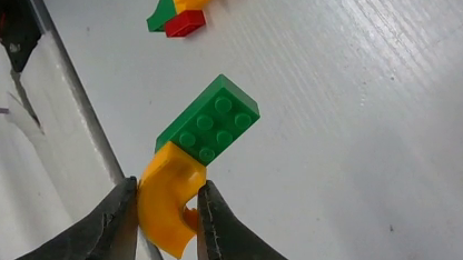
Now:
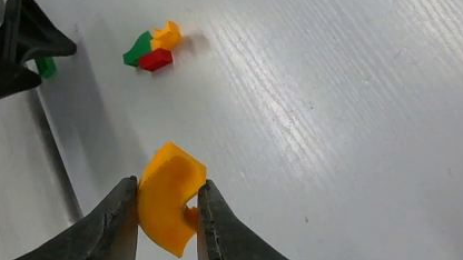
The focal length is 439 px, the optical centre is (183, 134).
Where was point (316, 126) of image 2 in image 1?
[394, 103]
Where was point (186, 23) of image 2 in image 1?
out of view
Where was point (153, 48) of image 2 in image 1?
[178, 11]
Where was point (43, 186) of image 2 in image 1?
[93, 165]
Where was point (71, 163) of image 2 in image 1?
[116, 142]
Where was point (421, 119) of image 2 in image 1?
out of view
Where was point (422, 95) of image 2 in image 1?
out of view
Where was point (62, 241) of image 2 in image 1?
on the gripper
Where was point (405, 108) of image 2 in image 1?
out of view
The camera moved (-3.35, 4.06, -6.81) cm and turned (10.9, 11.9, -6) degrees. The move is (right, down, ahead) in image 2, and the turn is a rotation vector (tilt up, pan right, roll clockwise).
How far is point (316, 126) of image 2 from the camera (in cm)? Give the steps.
Match in image 1: (394, 103)
Lens distortion: small
Without the rotation = (394, 103) rotated by (-10.9, -11.9, 6) degrees = (290, 202)
Shift in y = 202 - 126 = 76 px
Pixels from centre = 202 - 134 = 68 px
Depth = (focal length * move down - pixels from centre * move ahead) / shift = (439 * 4.06 - 68 * (-6.81)) / 76 = (1782.34 - (-463.08)) / 76 = 2245.42 / 76 = 29.5 cm
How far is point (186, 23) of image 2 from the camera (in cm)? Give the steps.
Match in image 1: out of view, so can't triangulate
Depth ~ 36.2 cm
